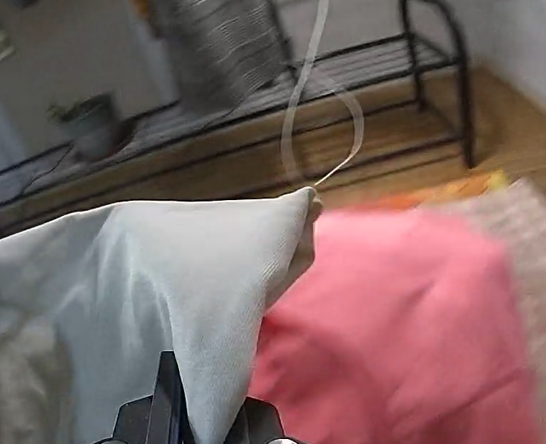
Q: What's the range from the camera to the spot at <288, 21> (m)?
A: 1.214
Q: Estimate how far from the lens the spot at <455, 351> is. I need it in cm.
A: 20.0
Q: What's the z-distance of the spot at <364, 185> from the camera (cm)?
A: 99.3
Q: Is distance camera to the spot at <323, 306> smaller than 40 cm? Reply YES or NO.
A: YES
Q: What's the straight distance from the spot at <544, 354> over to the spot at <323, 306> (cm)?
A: 18.1
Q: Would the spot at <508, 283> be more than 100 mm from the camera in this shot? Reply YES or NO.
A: YES
